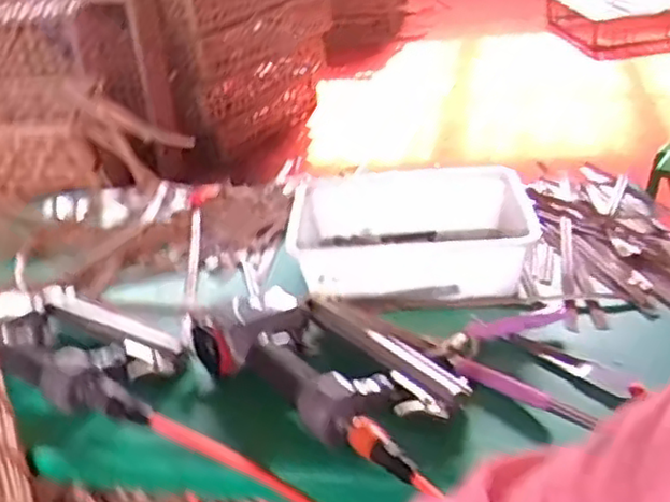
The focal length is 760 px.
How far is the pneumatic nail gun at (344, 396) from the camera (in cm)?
71.5
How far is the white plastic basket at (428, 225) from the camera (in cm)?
89.6
